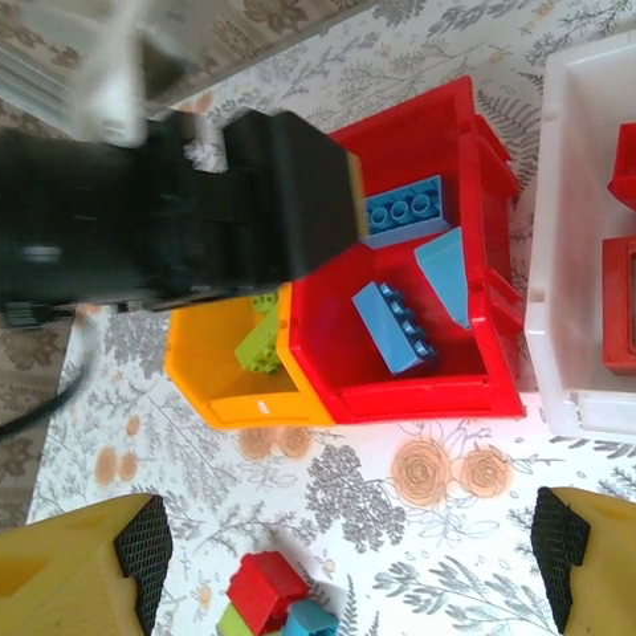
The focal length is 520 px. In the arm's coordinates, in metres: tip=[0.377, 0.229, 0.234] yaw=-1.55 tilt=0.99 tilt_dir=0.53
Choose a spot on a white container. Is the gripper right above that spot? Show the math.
White container: pixel (553, 239)
Spot straight below the gripper: (608, 514)
Error right in the picture ~ 0.014 m, after correcting for the viewing angle (in raw pixels, the point is left of the landing spot)
Error up in the picture ~ 0.114 m
Picture right, in the arm's axes = (cos(yaw), sin(yaw)) = (cos(-1.55), sin(-1.55)) = (0.021, -1.000)
Picture up, in the arm's axes = (-sin(yaw), cos(yaw)) = (1.000, 0.021)
Move = error right * picture right + error up * picture up = 0.014 * (0.021, -1.000) + 0.114 * (1.000, 0.021) = (0.114, -0.012) m
Target = tip + move = (0.377, 0.229) + (0.114, -0.012) = (0.491, 0.217) m
Distance to move = sqrt(0.114**2 + (-0.012)**2) = 0.115 m
Lined up (within 0.02 m)? 0.115 >= 0.02, so no
